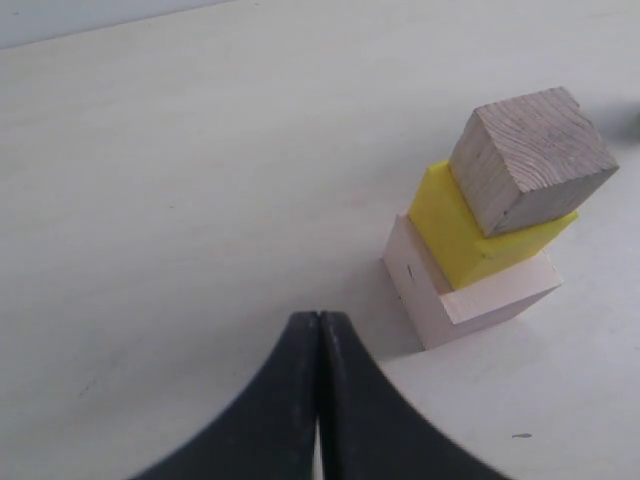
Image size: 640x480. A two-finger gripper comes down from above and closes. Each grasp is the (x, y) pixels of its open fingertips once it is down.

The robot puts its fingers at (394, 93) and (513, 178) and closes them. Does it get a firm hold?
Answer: No

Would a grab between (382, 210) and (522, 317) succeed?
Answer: No

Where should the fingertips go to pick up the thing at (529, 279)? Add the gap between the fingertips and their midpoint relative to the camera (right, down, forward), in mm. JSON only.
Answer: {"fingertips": [[455, 130], [592, 216]], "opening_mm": 79, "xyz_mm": [104, -24, 255]}

